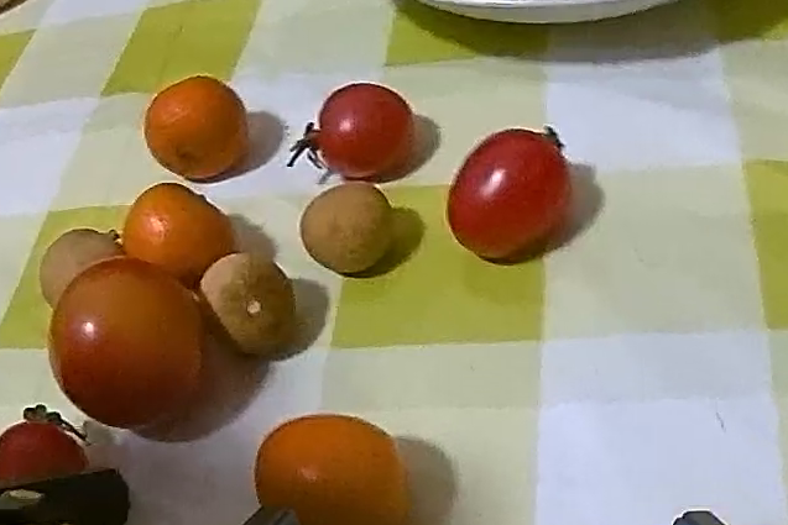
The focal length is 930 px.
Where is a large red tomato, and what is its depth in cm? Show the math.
Location: (511, 189)
Endpoints: (508, 130), (508, 258)
Span in pixels = 258 - 130 = 128 px
Real span ≈ 3.3 cm
Distance from the camera = focal length × real span / span in pixels = 930 × 3.3 / 128 = 24.0 cm
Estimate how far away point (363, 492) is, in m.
0.189
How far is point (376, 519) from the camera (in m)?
0.190
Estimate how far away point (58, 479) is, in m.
0.193
